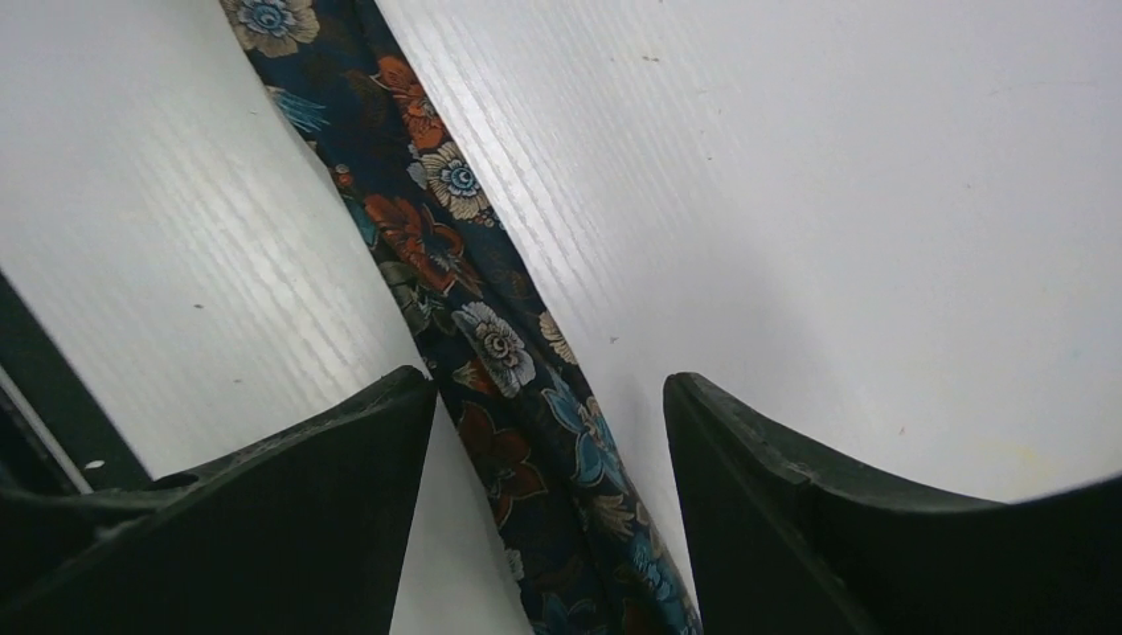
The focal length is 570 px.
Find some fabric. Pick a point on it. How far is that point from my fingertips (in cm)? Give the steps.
Where the fingertips would meet: at (547, 385), depth ≈ 14.9 cm
Fabric: at (594, 572), depth ≈ 16.9 cm
Forward = object depth − fingertip depth = 16.9 − 14.9 = 2.0 cm
Right of the fingertips ≈ 1.4 cm
Down from the fingertips ≈ 5.8 cm
Straight-line distance = √(forward² + right² + down²) = √(2.0² + 1.4² + 5.8²) = 6.3 cm
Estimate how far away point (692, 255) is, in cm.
18.5
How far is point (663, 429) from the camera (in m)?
0.18
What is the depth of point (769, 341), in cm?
19.0
